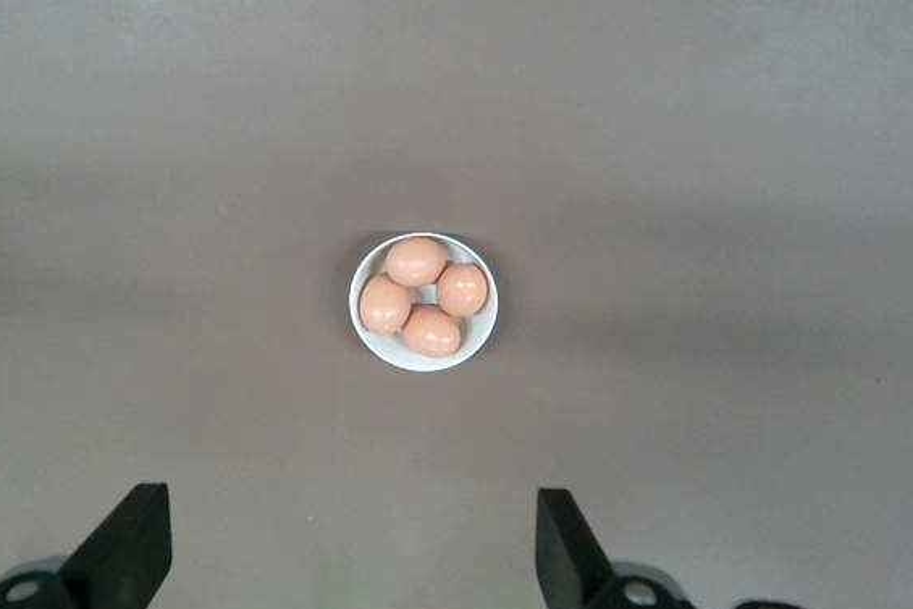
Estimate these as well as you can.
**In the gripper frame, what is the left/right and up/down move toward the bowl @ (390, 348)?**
It's 6 millimeters to the right and 44 millimeters down.

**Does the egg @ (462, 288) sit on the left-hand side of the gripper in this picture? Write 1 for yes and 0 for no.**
0

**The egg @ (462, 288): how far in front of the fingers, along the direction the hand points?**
Close to 337 millimeters.

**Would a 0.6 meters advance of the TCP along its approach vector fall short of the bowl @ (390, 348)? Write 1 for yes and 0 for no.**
0

